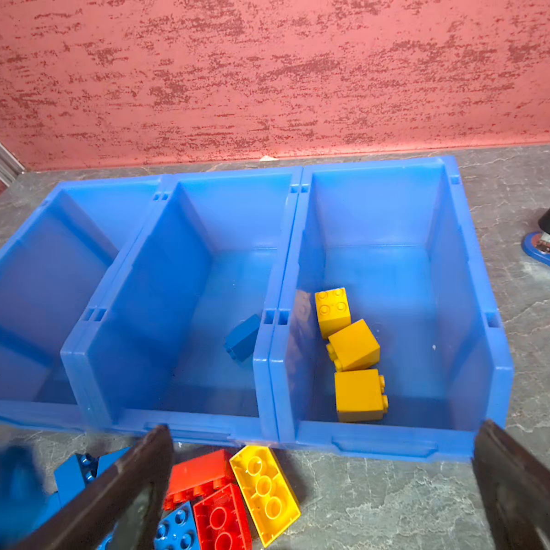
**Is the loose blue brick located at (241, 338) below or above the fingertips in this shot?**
above

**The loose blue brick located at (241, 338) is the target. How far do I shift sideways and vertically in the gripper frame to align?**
left: 8.0 centimetres, down: 10.7 centimetres

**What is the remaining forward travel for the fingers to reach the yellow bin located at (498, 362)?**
8.1 centimetres

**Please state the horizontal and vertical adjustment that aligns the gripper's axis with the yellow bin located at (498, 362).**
right: 10.7 centimetres, down: 4.2 centimetres

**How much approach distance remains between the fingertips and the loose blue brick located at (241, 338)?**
18.3 centimetres

